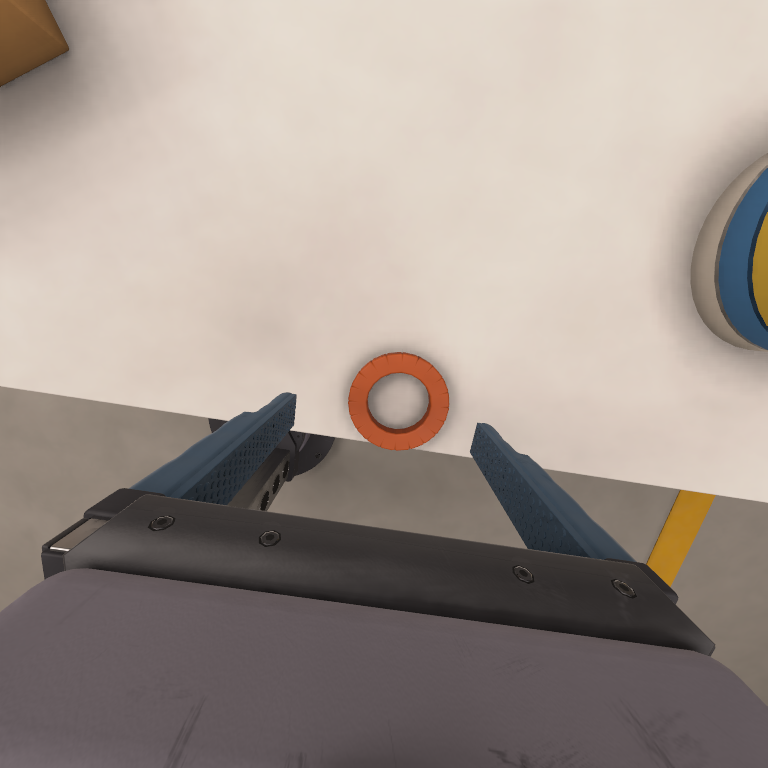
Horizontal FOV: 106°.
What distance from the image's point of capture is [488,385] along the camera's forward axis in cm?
26.4

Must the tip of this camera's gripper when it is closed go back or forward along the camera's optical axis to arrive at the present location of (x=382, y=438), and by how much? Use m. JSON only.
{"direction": "forward", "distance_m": 0.056}

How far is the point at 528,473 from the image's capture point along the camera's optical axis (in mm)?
139

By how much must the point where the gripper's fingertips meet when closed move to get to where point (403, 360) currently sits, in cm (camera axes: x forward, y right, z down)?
(3.8, 1.6, -4.9)

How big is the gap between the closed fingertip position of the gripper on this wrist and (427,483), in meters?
1.055

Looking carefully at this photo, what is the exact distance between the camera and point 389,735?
3.7 centimetres

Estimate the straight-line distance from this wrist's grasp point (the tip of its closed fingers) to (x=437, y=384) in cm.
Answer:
6.9

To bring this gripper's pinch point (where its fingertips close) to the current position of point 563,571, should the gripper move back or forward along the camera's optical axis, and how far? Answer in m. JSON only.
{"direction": "back", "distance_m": 0.137}

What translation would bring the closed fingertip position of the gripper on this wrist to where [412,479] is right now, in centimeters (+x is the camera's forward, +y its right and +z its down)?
(96.4, 11.6, 36.1)

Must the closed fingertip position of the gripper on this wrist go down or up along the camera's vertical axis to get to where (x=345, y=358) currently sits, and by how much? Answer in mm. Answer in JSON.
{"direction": "up", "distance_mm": 52}

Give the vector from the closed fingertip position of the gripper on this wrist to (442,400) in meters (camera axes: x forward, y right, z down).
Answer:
(0.046, 0.051, -0.014)

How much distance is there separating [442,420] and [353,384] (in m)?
0.086

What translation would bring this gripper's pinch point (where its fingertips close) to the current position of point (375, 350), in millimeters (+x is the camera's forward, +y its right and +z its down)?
(51, -8, -59)

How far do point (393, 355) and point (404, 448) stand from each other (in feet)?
0.284

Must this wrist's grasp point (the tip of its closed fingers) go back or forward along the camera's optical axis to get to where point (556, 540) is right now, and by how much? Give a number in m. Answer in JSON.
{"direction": "back", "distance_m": 0.100}

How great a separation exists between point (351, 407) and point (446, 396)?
0.277 feet

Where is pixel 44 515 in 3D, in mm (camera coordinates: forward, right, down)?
(1227, -1454, 563)

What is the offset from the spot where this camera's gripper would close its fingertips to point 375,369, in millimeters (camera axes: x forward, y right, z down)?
(41, -8, -41)

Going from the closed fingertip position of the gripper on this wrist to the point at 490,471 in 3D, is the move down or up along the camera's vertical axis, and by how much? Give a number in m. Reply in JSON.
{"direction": "down", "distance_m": 0.024}

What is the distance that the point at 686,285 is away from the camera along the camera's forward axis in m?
0.242
